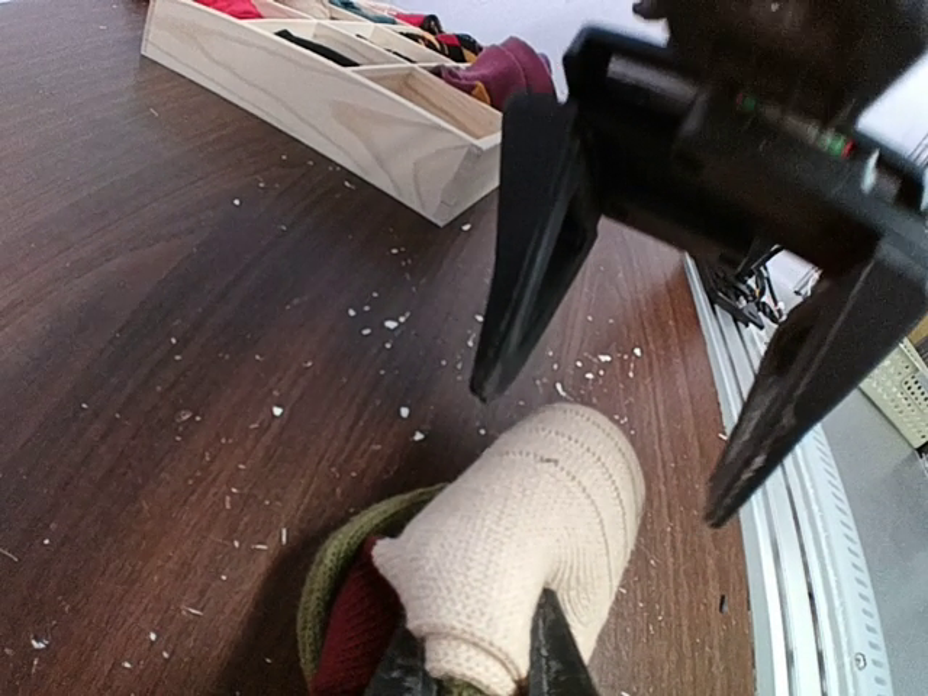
[request] Before grasping the long tan striped knit sock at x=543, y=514, does the gripper need to go left? (Y/N)
[reply] N.
[request] Which way, up or down in the wrist camera picture, should the jaws move so they point straight at the long tan striped knit sock?
[reply] Up.
[request] Along the approach axis only, how far from the fingertips to the long tan striped knit sock? (in cm)
[reply] 0.7 centimetres.
